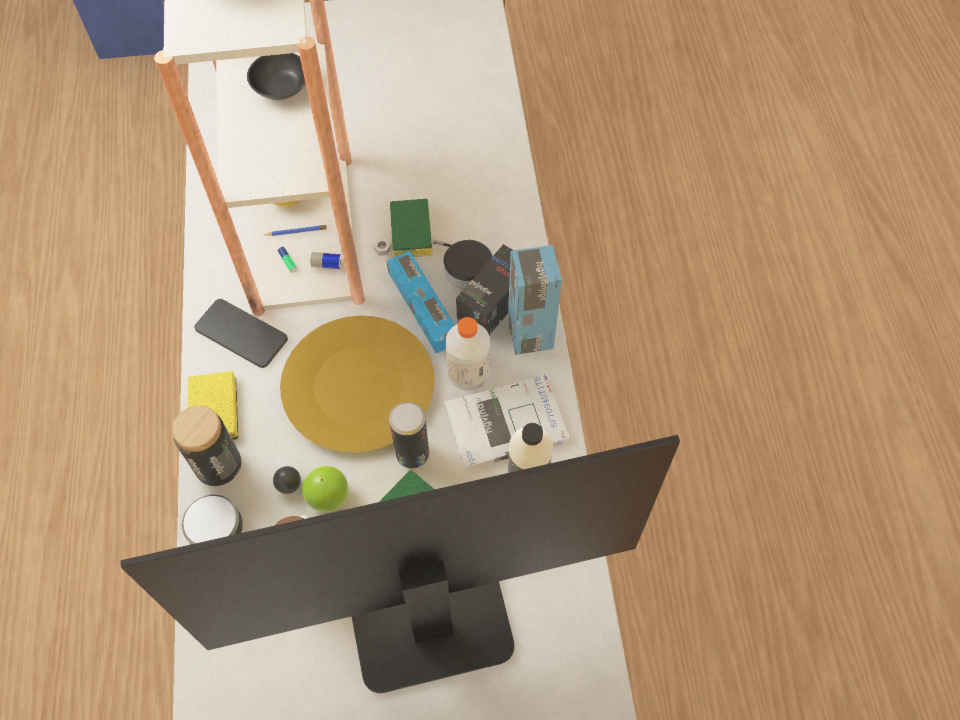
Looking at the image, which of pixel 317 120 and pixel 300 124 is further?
pixel 300 124

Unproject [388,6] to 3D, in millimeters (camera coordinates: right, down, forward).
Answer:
(-187, -723, 2073)

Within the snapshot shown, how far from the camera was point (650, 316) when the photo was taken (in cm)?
247.0

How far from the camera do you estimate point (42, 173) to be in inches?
105.85

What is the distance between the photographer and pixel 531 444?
1441mm

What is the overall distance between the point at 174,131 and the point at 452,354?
1.557 metres

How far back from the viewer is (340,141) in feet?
5.952

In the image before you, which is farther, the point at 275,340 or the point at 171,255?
the point at 171,255

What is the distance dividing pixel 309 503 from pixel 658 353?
1157mm

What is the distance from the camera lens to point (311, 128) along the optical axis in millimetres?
1529

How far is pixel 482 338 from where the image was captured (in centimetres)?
155.8

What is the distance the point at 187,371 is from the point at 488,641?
0.663 m

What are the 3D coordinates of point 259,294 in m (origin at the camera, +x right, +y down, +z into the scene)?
(-0.375, -0.111, 1.723)

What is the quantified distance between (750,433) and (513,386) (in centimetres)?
89.6

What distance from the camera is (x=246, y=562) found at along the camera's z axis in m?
1.077

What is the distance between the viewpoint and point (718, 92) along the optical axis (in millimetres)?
2819

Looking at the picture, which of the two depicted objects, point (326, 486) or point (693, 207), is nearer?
point (326, 486)
